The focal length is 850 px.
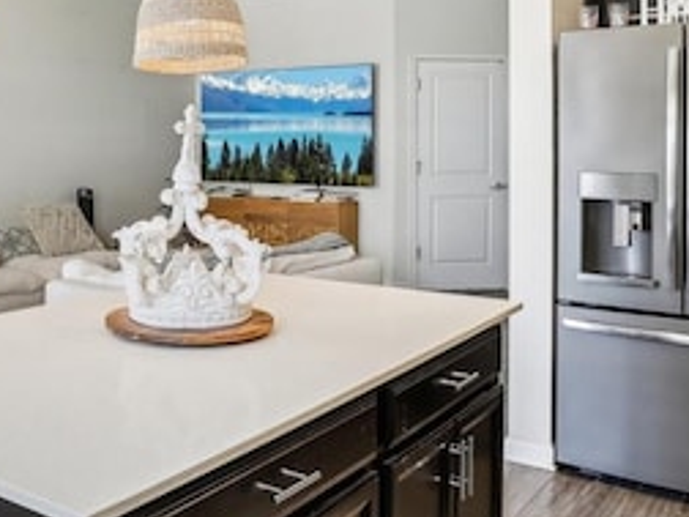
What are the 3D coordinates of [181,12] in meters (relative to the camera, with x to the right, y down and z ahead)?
(-0.47, -0.71, 2.35)

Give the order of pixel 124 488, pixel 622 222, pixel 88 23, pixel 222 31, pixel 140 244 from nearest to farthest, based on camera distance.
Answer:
pixel 124 488 < pixel 140 244 < pixel 222 31 < pixel 622 222 < pixel 88 23

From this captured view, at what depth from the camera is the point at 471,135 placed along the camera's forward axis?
7.96 m

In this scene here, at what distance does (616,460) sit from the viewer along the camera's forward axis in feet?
12.1

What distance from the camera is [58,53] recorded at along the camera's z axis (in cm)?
683

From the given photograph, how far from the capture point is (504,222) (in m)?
8.12

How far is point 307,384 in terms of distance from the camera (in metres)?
1.71

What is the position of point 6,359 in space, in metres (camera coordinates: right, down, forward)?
(-0.75, 0.23, 1.82)

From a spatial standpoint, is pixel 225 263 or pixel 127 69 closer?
pixel 225 263

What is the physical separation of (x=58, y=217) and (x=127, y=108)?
5.23 ft

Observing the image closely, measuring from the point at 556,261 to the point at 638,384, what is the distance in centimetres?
54

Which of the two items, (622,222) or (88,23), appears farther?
(88,23)

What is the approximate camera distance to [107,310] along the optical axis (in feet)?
7.77

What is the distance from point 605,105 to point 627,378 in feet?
3.48

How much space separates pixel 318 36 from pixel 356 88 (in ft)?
2.14

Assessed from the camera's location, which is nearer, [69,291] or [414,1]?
[69,291]

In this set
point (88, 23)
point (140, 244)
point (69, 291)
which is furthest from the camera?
point (88, 23)

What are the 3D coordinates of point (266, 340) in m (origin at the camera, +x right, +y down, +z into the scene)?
(-0.20, 0.19, 2.06)

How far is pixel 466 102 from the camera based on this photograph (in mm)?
7895

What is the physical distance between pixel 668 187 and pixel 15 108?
16.4ft

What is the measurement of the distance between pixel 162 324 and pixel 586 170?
2.14 m

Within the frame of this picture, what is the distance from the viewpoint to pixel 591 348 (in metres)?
3.68

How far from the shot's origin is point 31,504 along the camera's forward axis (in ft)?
3.75
